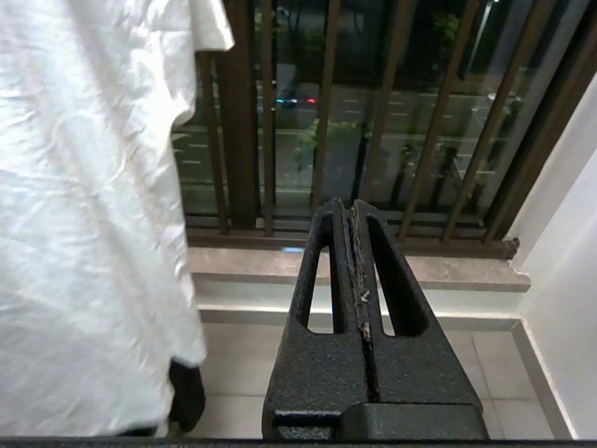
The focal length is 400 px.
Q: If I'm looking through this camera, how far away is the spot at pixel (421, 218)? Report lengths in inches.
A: 43.5
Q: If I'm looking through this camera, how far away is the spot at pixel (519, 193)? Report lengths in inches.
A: 40.6
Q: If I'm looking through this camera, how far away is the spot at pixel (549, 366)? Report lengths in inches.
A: 43.8
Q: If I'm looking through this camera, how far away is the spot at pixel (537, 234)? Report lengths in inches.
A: 40.5
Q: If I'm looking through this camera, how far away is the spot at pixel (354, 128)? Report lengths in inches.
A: 36.3
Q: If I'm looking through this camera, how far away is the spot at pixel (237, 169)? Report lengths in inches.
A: 39.6
